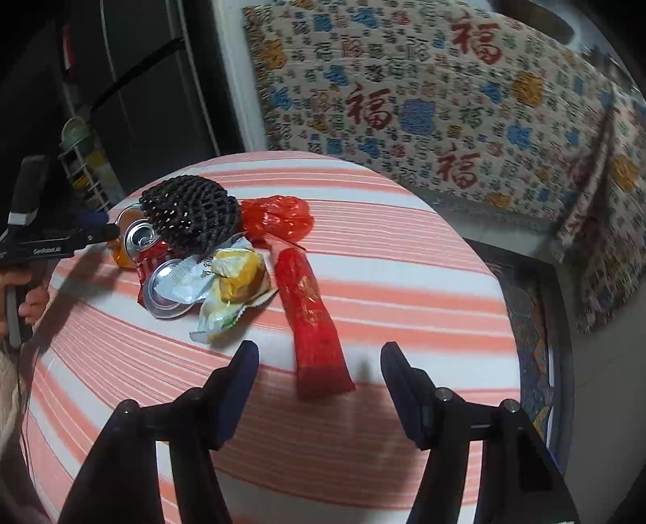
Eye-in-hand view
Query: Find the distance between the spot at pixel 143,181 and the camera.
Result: ~81.9 centimeters.
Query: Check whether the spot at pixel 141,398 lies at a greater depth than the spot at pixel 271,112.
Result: No.
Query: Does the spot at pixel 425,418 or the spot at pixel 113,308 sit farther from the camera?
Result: The spot at pixel 113,308.
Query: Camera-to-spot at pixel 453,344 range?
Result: ~15.2 centimeters.
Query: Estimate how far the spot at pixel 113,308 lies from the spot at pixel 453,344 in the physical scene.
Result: ~30.5 centimeters.
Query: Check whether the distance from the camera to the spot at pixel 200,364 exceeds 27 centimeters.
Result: No.
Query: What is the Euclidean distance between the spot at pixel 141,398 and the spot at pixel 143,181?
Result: ~104.6 centimeters.
